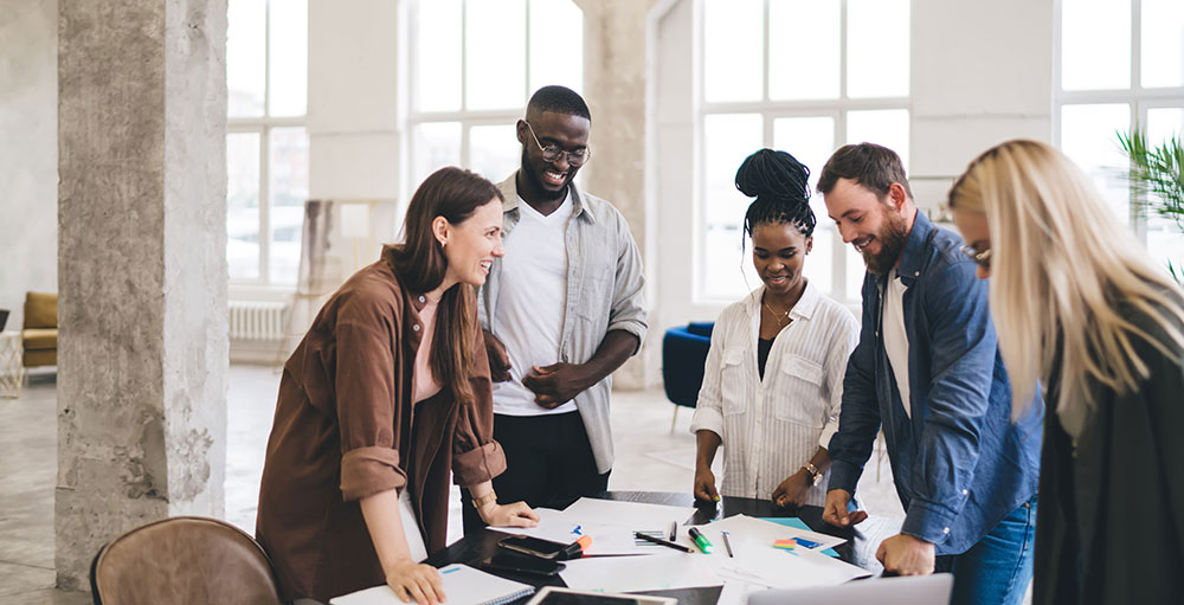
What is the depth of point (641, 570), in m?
1.75
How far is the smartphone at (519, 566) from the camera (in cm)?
179.7
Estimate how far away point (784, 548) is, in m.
1.81
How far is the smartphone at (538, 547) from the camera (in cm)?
189.8
